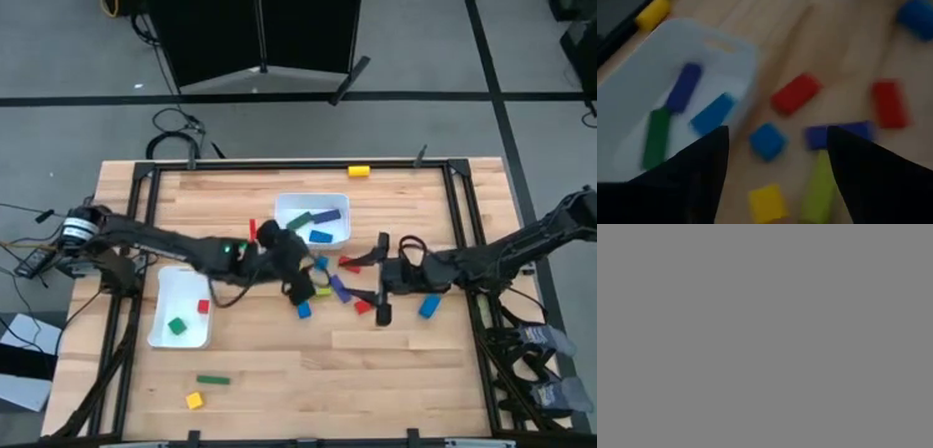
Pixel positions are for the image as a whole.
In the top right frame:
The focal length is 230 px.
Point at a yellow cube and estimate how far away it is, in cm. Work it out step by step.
Position in the image: (766, 201)
Edges: (751, 210), (783, 199)
Size in the image = √((783 − 751)² + (210 − 199)²) = 34 px
Actual size ≈ 3.2 cm
Distance from the camera = focal length × actual size / size in the image = 230 × 3.2 / 34 = 21.6 cm
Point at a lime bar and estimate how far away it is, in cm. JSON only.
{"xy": [818, 184], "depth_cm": 23.3}
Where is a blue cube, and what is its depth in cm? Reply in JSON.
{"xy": [766, 141], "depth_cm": 24.8}
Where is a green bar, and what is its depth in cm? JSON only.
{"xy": [657, 137], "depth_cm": 27.3}
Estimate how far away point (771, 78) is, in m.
0.324
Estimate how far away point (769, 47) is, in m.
0.355
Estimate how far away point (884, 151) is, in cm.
7.8
